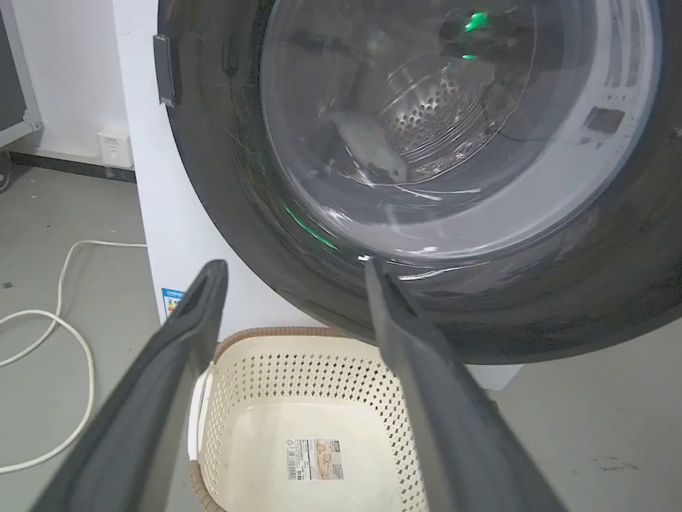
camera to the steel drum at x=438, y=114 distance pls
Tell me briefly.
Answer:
410 mm, roughly.
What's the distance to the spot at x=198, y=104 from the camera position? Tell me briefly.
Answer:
334 mm.
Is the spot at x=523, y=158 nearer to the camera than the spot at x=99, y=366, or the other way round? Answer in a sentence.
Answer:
The spot at x=523, y=158 is nearer.
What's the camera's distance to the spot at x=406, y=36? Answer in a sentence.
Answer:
The spot at x=406, y=36 sits about 360 mm away.
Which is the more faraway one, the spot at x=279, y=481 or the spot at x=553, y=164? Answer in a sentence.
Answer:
The spot at x=279, y=481 is the more distant one.
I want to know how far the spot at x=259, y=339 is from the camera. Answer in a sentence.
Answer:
Its depth is about 489 mm.
